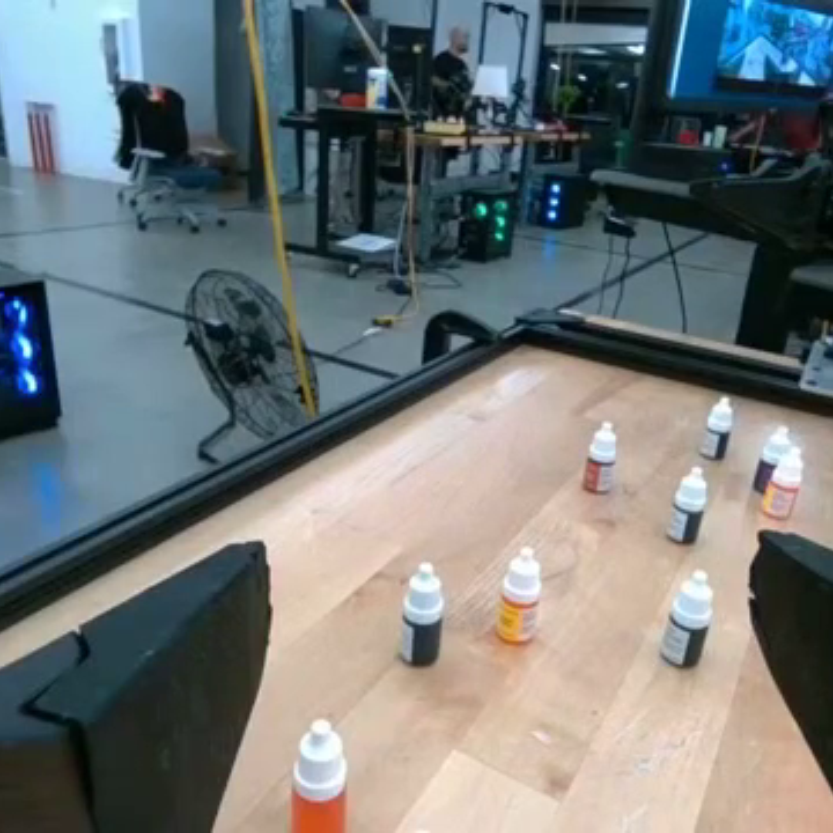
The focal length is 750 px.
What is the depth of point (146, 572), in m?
0.399
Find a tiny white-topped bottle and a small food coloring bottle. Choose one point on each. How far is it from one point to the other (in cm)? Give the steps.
Tiny white-topped bottle: pixel (690, 500), depth ≈ 45.9 cm
Small food coloring bottle: pixel (519, 586), depth ≈ 36.1 cm
Difference across the image ≈ 12.0 cm
Depth difference = 45.9 − 36.1 = 9.8 cm
Straight-line distance = √(difference across the image² + depth difference²) = √(12.0² + 9.8²) = 15.5 cm
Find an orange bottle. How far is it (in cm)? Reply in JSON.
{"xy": [320, 773], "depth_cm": 25.3}
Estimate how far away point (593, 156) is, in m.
4.402
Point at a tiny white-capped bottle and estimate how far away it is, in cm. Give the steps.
Location: (690, 616)
Edge pixels: (677, 665), (702, 572)
Apparent size = √((702 − 677)² + (665 − 572)²) = 96 px
Actual size ≈ 4.8 cm
Depth = focal length × actual size ÷ apparent size = 750 × 4.8 ÷ 96 = 37.5 cm
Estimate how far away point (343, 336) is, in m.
3.043
